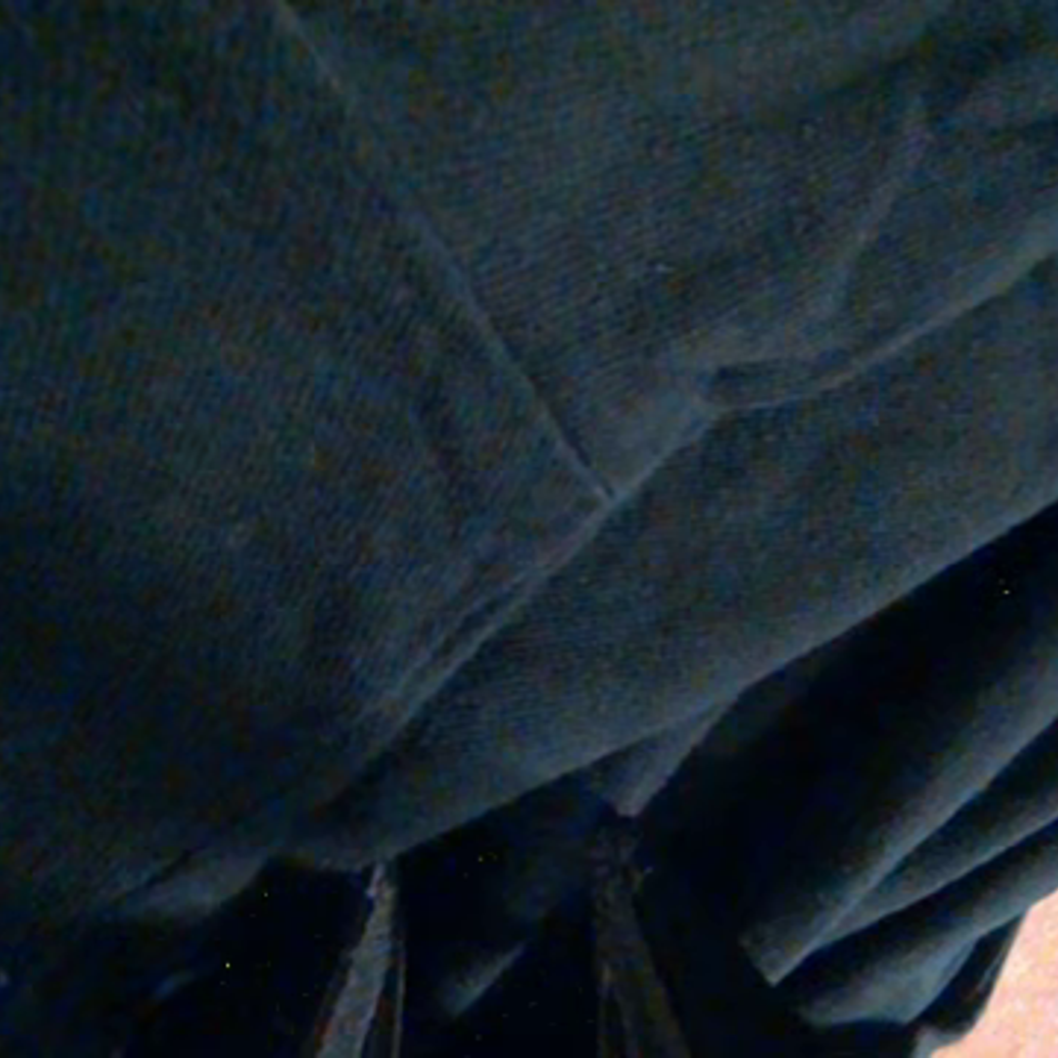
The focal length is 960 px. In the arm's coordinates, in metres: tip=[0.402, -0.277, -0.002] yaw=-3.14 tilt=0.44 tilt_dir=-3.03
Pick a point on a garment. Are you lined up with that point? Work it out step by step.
Garment: pixel (348, 442)
Going straight down, the gripper lands at: (494, 864)
Offset right in the picture ≈ -0.014 m
Offset up in the picture ≈ 0.048 m
Picture right, in the arm's axes = (cos(yaw), sin(yaw)) = (cos(-3.14), sin(-3.14)) = (-1.000, -0.002)
Picture up, in the arm's axes = (-sin(yaw), cos(yaw)) = (0.002, -1.000)
Move = offset right · picture right + offset up · picture up = -0.014 · (-1.000, -0.002) + 0.048 · (0.002, -1.000) = (0.014, -0.048) m
New position = tip + move = (0.402, -0.277) + (0.014, -0.048) = (0.416, -0.325) m
Distance to move = √(0.014² + (-0.048)²) = 0.050 m
Lined up (within 0.02 m)? 0.050 ≥ 0.02, so no
